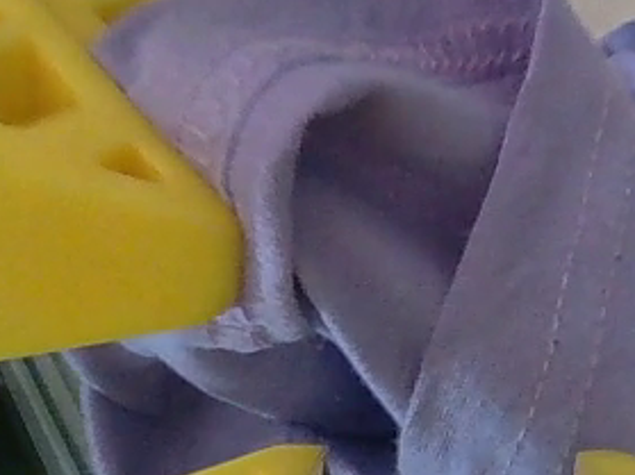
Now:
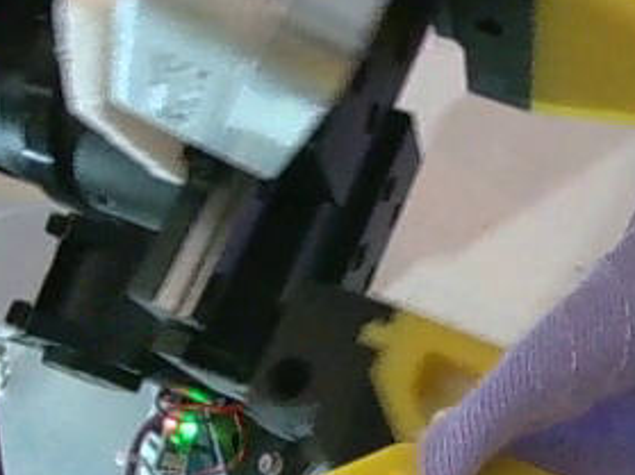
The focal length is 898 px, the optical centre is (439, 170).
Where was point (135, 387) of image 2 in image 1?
out of view
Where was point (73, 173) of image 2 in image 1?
moved
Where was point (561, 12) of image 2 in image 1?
hidden
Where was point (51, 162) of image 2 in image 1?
moved
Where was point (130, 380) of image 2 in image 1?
out of view
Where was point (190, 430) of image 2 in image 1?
out of view
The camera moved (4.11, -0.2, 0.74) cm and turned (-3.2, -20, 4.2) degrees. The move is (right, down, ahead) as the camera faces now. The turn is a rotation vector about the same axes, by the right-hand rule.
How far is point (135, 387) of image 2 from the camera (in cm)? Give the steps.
Same point in image 1: out of view, so can't triangulate
Estimated depth ≈ 47.5 cm
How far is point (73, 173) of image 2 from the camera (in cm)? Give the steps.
Same point in image 1: it moved, so can't triangulate
Estimated depth ≈ 17.4 cm
